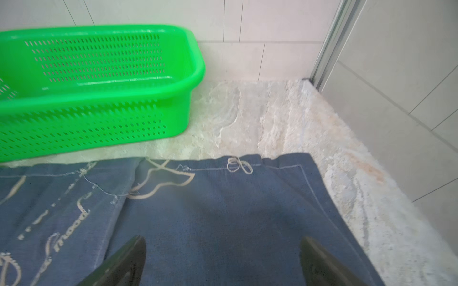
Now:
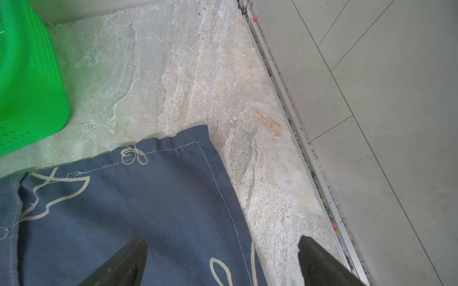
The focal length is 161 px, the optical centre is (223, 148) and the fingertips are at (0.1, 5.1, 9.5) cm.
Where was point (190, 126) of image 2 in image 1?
[291, 153]
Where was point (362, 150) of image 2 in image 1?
out of view
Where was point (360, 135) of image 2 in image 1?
out of view
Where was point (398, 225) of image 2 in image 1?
out of view
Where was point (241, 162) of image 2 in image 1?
[346, 197]
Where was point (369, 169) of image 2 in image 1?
out of view
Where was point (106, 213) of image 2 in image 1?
[207, 210]
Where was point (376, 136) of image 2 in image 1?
out of view
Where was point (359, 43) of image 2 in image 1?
out of view
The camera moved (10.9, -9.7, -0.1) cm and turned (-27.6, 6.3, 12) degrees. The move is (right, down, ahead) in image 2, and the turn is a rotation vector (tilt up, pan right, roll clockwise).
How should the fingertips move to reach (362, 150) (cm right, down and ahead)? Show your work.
In image 1: out of view, so can't triangulate
Estimated depth: about 19.2 cm
Right of the camera: about 16.7 cm
Down from the camera: about 0.1 cm
From the fingertips = (right, down, depth) - fingertips = (16.7, 0.1, 19.2) - (0.1, 5.1, 9.5) = (16.6, -5.0, 9.7) cm
If I closed now, would that point be between the fingertips? no
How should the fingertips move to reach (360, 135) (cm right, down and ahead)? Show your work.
In image 1: out of view, so can't triangulate
Estimated depth: about 19.0 cm
Right of the camera = (x - centre x) * depth / focal length = (360 - 223) * 19.0 / 161 = 16.2 cm
Down from the camera = (y - centre y) * depth / focal length = (135 - 148) * 19.0 / 161 = -1.5 cm
From the fingertips = (right, down, depth) - fingertips = (16.2, -1.5, 19.0) - (0.1, 5.1, 9.5) = (16.1, -6.6, 9.5) cm
If I closed now, would that point be between the fingertips? no
